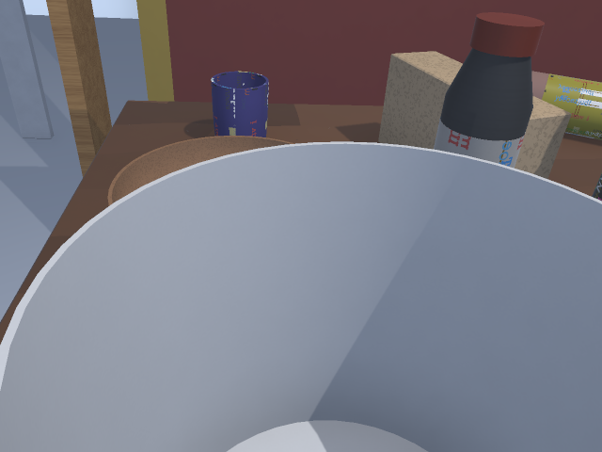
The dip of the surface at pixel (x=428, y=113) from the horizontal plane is 90°.
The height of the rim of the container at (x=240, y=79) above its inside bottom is 46 millimeters.
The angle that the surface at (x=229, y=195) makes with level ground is 90°.
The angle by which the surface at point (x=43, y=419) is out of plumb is 0°.
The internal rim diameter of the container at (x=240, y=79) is 39 millimeters.
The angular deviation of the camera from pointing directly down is 57°.
